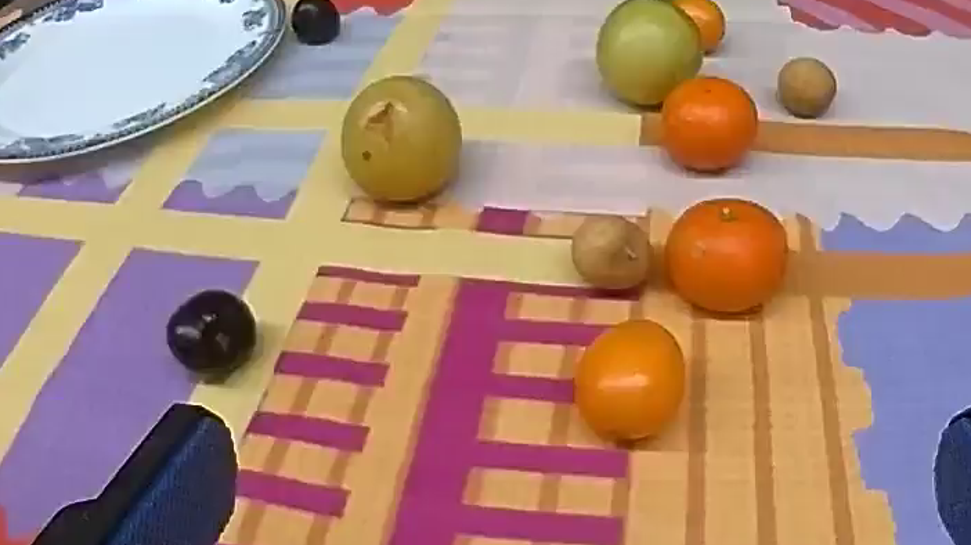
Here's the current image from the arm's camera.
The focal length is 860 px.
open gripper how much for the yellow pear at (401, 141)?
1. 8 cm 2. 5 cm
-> 2. 5 cm
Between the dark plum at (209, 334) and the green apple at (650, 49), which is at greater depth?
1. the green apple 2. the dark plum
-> 1. the green apple
